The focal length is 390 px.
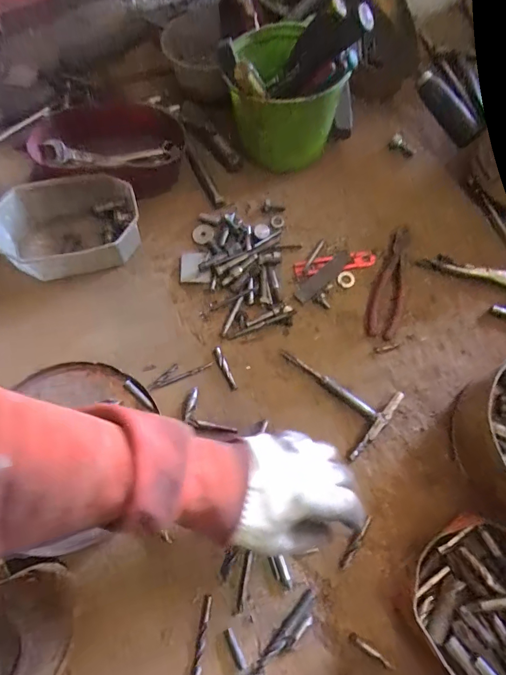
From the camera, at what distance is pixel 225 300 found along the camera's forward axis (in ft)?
1.714

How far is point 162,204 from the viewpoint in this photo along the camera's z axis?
0.588m

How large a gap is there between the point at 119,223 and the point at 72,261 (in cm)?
8.8

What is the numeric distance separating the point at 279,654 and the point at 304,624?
36 millimetres

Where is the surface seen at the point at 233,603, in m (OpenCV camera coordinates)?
(-0.020, 0.270, 0.397)

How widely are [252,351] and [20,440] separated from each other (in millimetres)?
309

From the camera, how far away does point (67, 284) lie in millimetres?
515

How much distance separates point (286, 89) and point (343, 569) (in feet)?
1.887

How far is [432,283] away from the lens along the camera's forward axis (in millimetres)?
522

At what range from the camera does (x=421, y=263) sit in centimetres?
53.2

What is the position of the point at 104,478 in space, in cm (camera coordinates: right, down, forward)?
(-9.7, 9.2, 25.5)

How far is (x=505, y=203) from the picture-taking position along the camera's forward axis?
0.557 meters

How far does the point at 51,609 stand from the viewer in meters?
0.343

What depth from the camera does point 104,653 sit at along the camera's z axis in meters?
0.374

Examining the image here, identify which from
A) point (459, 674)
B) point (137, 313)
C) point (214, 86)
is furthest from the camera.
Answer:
point (214, 86)

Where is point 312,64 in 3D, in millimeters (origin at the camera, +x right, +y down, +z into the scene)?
(76, -348, 498)

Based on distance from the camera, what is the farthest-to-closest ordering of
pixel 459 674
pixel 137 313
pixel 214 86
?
pixel 214 86 → pixel 137 313 → pixel 459 674

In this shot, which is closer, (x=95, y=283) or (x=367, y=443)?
(x=367, y=443)

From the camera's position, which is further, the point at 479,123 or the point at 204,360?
the point at 479,123

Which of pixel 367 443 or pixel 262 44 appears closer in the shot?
pixel 367 443

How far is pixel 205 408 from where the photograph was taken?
1.559 ft

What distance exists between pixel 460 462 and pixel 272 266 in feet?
1.089

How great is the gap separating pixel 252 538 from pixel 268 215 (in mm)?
423
